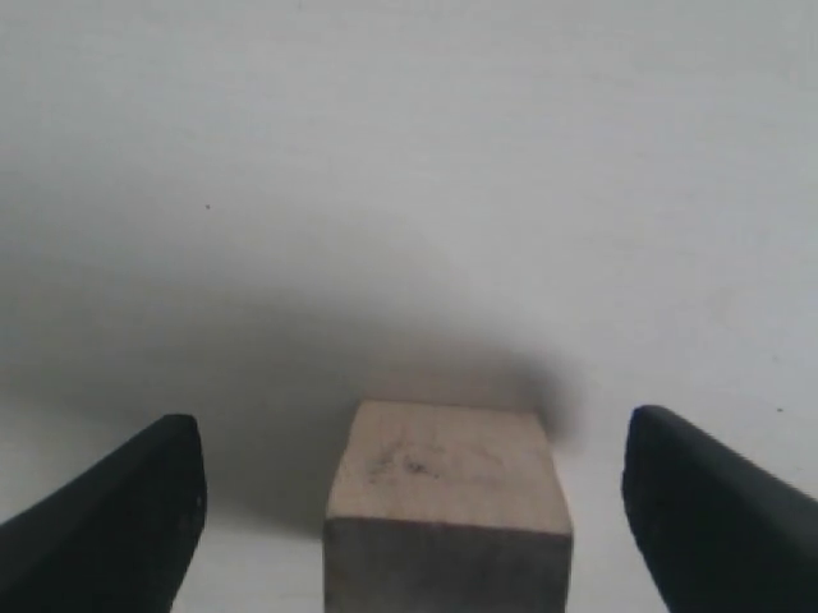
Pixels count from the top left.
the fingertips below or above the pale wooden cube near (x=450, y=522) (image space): Above.
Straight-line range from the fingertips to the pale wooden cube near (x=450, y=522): 2.2 centimetres.
